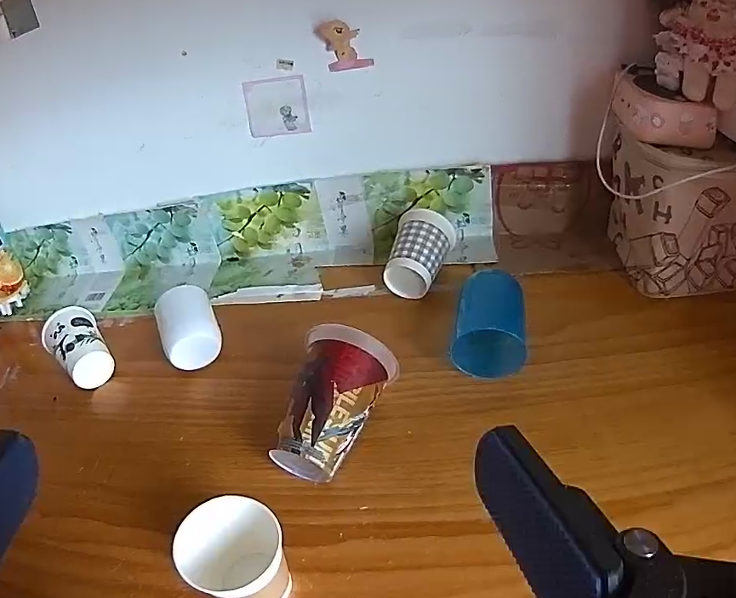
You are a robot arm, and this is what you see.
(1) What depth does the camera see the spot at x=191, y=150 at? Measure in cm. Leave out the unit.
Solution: 60.1
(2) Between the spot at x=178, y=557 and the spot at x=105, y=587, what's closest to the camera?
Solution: spot at x=178, y=557
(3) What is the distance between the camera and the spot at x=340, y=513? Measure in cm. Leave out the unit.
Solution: 39.8
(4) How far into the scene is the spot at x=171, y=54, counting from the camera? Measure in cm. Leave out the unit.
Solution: 52.2
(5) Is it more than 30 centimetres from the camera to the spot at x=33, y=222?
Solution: yes
